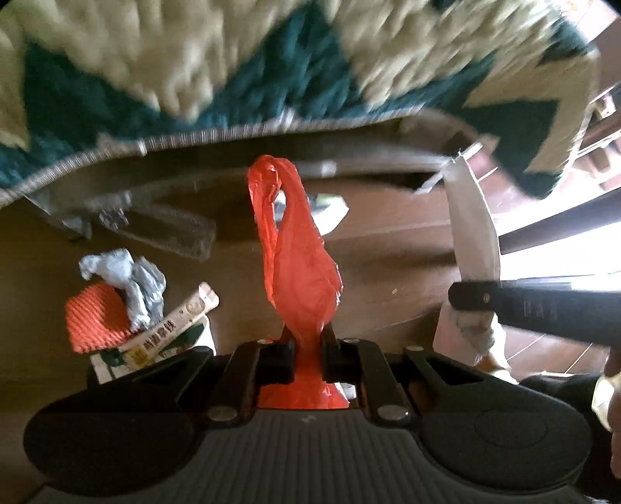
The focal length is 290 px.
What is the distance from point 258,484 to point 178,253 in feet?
1.235

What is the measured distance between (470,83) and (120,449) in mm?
307

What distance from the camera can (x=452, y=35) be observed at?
130mm

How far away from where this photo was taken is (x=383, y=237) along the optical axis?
448 millimetres

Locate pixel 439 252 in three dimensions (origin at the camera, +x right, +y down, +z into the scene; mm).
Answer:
(228, -9, 466)

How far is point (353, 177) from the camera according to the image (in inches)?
18.16

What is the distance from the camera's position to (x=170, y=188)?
302 mm

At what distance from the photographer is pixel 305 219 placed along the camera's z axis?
0.158m

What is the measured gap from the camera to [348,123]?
246 millimetres

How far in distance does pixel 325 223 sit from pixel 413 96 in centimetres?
22.6

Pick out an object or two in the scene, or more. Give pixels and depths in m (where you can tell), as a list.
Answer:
- long cream packet (175, 330): 0.329 m
- thin red bag (297, 252): 0.152 m
- crumpled grey paper (124, 279): 0.320 m
- clear plastic tray (171, 229)
- brown wooden floor (388, 256): 0.443 m

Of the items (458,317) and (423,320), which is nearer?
(458,317)

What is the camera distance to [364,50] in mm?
143

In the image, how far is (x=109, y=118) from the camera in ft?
0.456

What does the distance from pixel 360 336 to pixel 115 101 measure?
0.399 m

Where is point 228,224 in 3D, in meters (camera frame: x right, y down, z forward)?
(-0.112, -0.048, 0.401)

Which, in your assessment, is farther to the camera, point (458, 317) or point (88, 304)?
point (88, 304)

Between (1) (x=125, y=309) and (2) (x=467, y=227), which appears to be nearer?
(2) (x=467, y=227)
